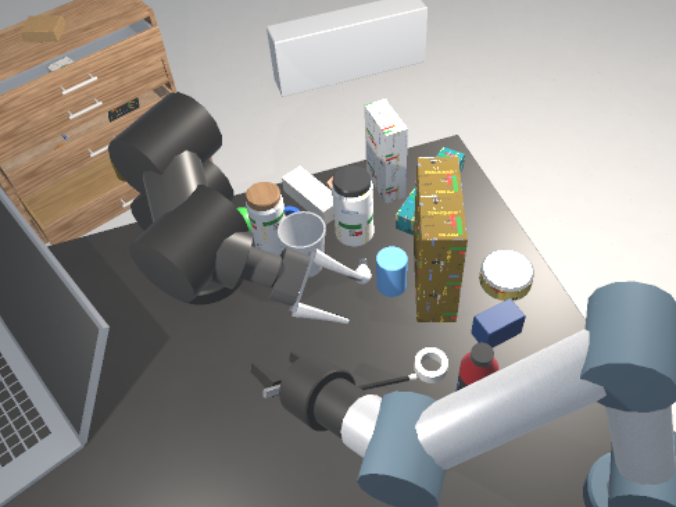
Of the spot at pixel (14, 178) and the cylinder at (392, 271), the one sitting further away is the spot at pixel (14, 178).
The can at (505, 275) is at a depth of 1076 mm.
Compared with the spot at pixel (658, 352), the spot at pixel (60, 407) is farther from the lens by 411 mm.
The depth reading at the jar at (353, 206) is 1090 mm.
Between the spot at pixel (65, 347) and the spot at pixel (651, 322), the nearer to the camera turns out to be the spot at pixel (651, 322).
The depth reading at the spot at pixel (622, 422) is 684 mm.
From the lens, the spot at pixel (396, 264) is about 1058 mm away.
